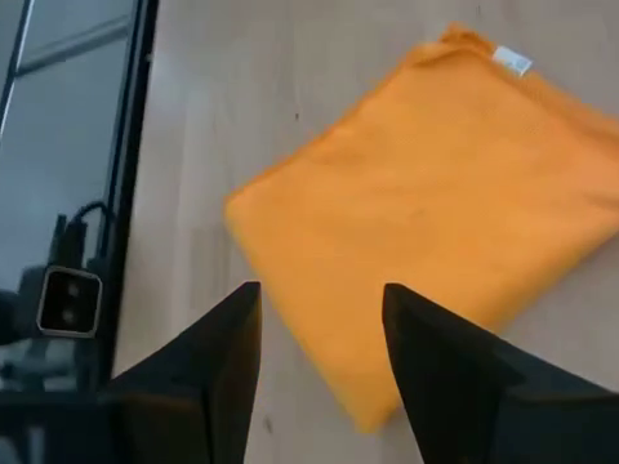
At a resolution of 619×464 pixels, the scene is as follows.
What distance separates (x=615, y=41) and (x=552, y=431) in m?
0.261

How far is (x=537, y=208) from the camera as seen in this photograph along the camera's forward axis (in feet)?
0.703

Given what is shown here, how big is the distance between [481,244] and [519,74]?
0.096 metres

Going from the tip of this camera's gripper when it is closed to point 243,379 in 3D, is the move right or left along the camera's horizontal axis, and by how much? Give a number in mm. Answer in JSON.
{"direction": "left", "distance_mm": 19}

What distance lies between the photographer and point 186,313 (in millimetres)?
281

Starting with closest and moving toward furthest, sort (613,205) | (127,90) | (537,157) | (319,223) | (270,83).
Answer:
(613,205) < (537,157) < (319,223) < (270,83) < (127,90)

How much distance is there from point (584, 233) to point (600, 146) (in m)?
0.046

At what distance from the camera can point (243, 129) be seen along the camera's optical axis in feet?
1.015

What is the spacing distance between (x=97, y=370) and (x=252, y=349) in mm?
255

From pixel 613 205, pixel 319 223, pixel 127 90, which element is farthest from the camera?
pixel 127 90

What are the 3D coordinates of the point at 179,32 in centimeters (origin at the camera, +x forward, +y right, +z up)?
(37.0, -11.6, 17.8)

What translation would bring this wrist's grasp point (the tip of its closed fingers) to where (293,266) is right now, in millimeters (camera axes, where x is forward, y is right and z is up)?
(142, -16, -2)

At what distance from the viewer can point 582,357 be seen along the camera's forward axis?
0.649 ft

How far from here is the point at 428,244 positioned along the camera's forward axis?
0.233 m

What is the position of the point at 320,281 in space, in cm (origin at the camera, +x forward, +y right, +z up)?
(24.7, 0.6, -2.9)

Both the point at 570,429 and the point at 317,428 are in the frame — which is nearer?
the point at 570,429

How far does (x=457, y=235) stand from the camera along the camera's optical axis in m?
0.228

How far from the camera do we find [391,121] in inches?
10.22

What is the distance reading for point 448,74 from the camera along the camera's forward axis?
0.815 feet

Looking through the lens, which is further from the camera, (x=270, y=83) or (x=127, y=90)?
(x=127, y=90)

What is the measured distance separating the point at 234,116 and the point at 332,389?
0.206 meters

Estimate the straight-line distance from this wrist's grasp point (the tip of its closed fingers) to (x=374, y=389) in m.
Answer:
0.128

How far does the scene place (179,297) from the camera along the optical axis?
0.287 m

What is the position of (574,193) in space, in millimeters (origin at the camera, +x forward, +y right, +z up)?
(208, 128, 18)

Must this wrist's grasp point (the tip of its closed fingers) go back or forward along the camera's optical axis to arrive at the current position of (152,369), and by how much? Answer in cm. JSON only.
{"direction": "back", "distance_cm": 4.7}

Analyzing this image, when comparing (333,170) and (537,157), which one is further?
(333,170)

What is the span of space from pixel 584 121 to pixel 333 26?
0.589 feet
